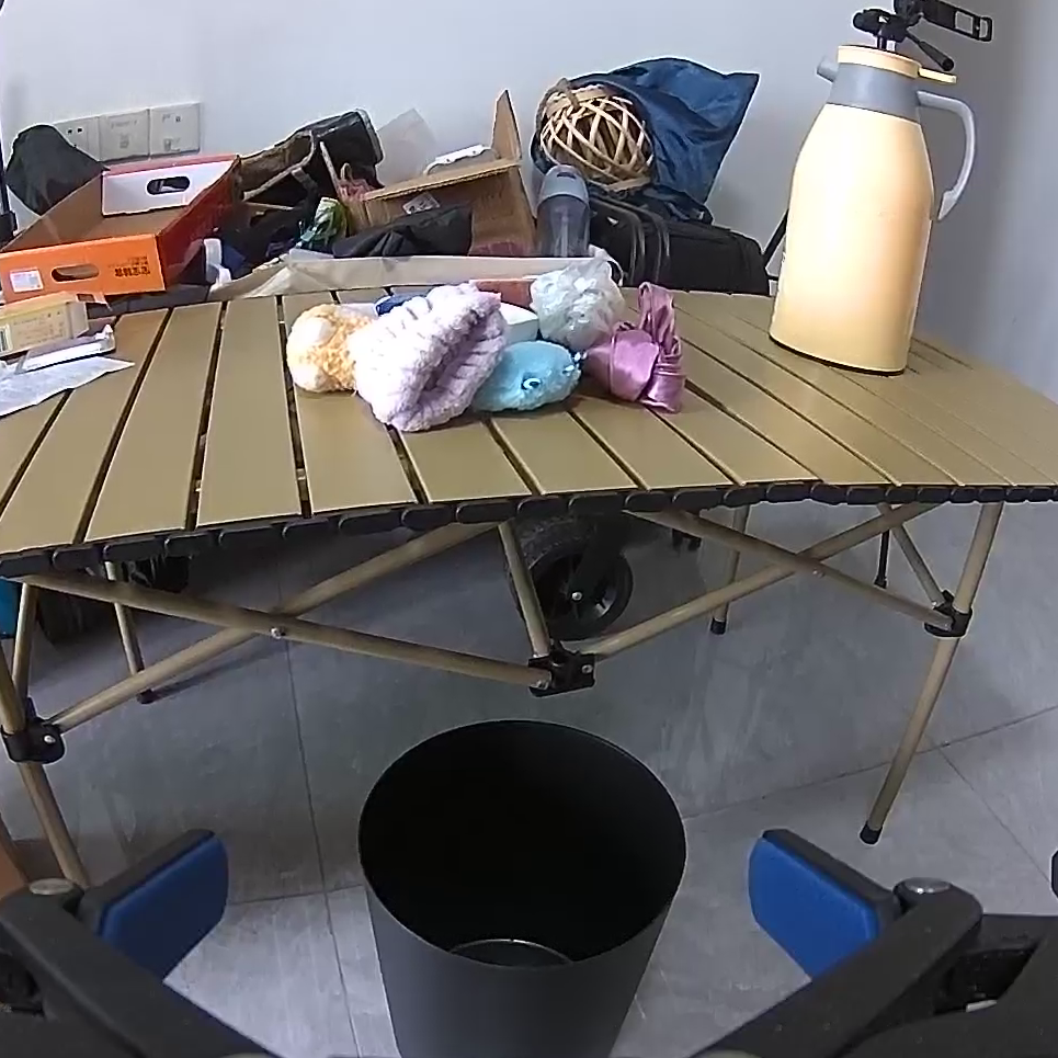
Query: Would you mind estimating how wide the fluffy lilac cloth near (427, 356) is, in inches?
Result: around 3.8 in
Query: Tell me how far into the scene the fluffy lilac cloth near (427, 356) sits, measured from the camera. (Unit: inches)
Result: around 18.1 in
